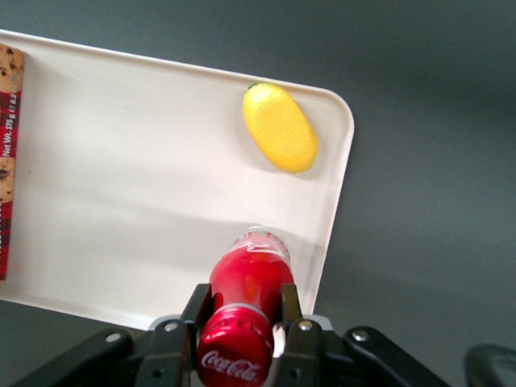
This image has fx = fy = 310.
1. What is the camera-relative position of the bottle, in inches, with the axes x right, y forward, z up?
(-0.3, 4.2, -2.1)
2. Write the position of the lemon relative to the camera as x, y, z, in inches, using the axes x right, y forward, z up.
(0.6, 9.8, 2.0)
